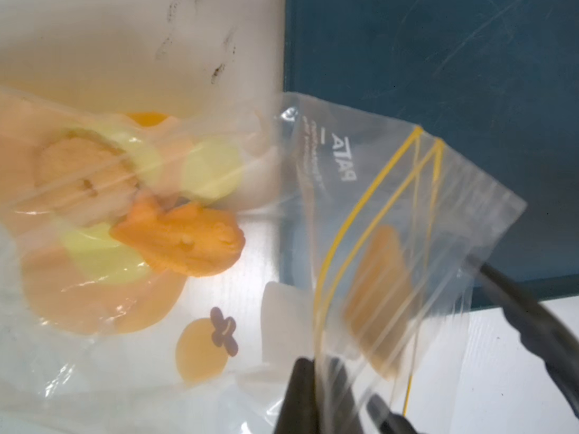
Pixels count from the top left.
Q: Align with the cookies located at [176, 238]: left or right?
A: Left
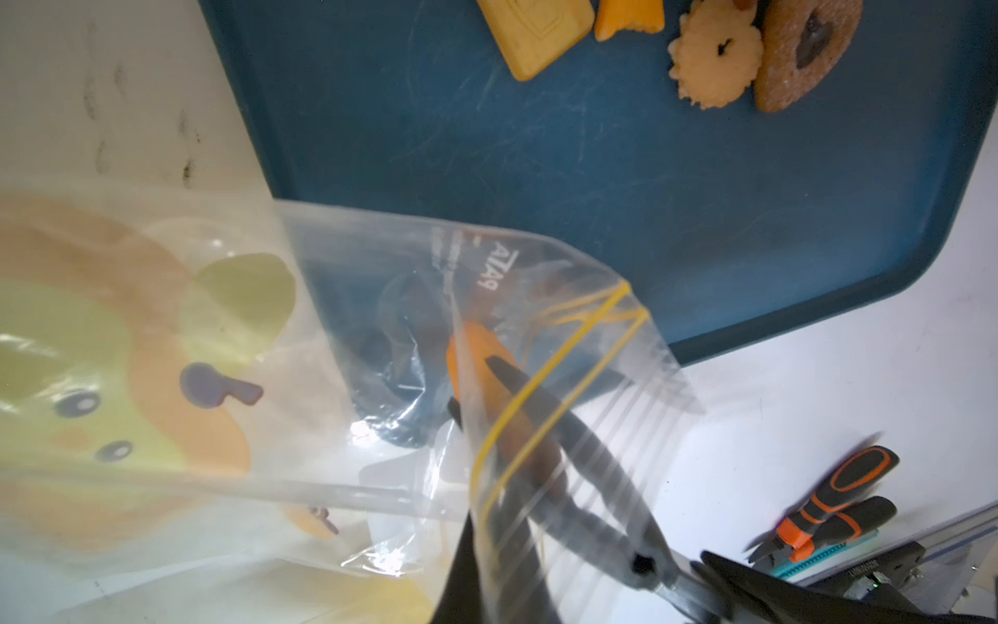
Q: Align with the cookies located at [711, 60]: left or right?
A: Right
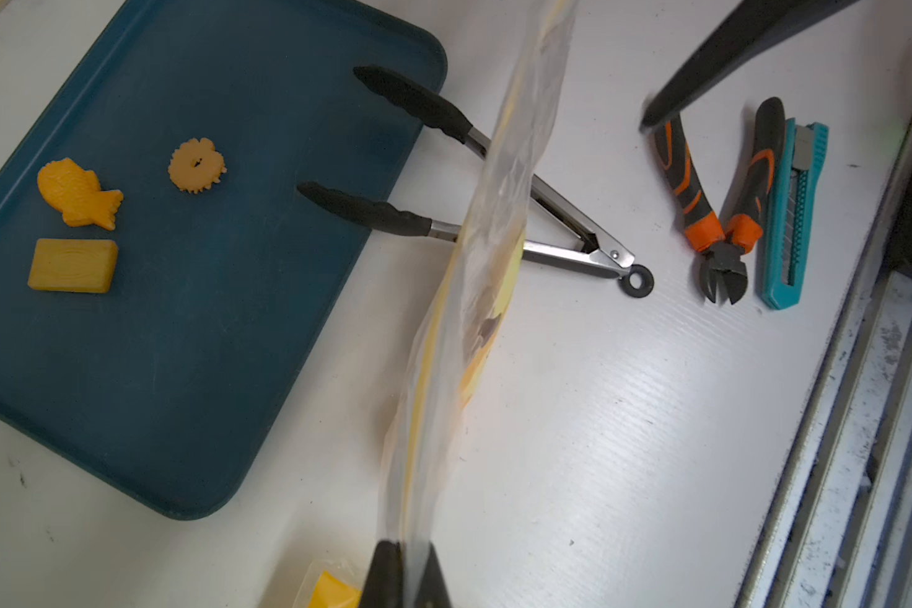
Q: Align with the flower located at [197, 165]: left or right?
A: Left
